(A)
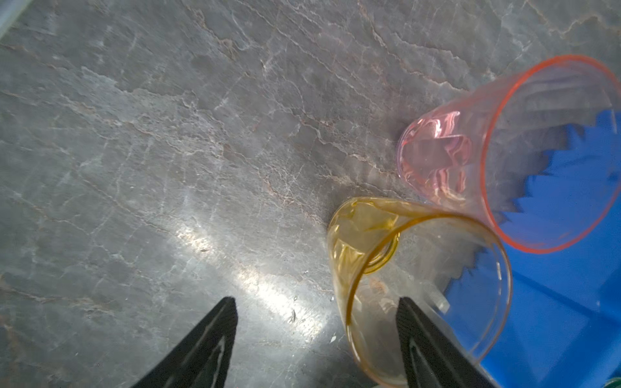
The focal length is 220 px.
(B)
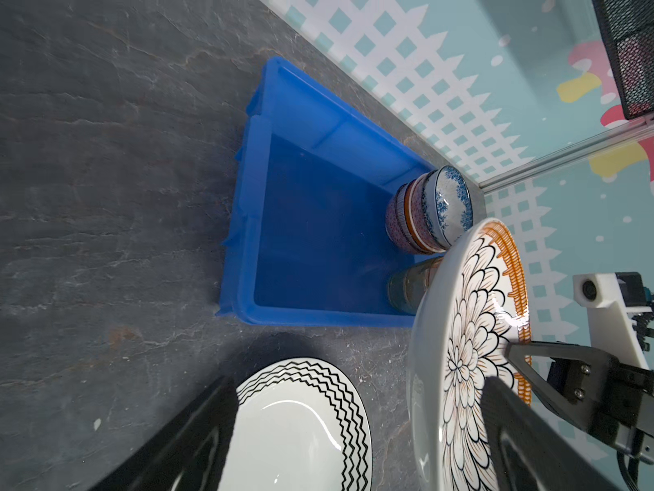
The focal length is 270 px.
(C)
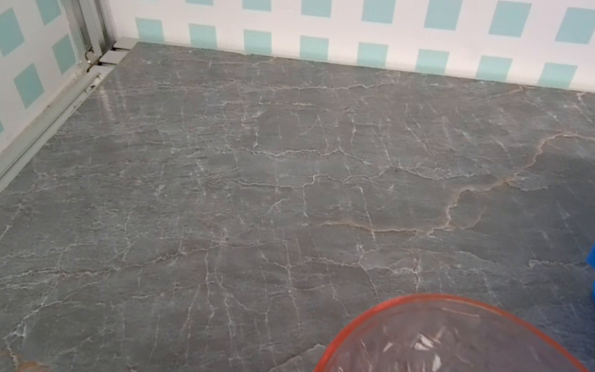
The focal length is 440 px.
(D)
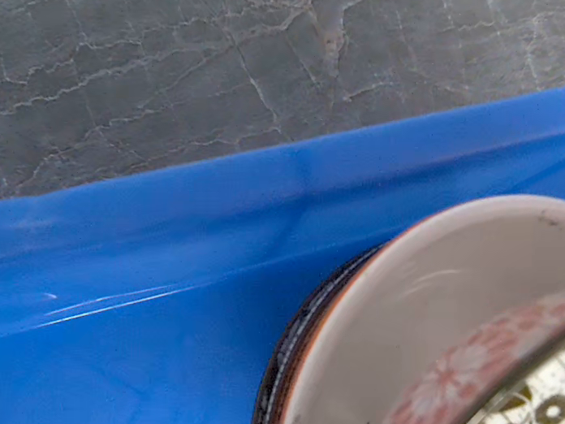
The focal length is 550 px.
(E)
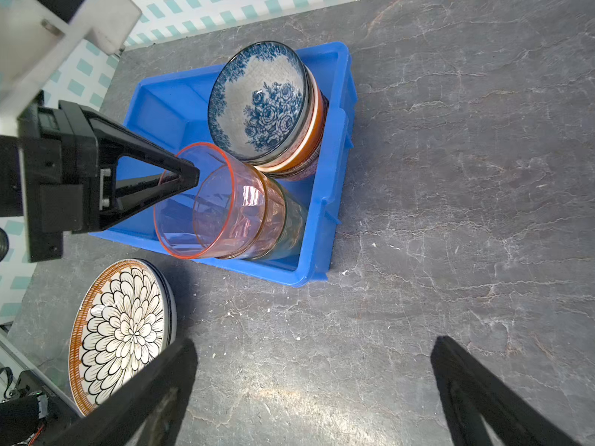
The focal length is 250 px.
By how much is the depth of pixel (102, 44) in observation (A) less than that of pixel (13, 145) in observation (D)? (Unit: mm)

67

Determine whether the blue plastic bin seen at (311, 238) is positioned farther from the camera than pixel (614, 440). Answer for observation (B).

yes

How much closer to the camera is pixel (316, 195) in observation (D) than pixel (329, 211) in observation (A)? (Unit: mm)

60

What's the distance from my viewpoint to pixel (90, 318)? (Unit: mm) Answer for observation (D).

191

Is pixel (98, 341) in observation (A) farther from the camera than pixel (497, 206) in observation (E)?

no

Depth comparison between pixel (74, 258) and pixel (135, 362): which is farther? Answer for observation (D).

pixel (135, 362)

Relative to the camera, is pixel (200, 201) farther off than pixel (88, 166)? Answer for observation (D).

no

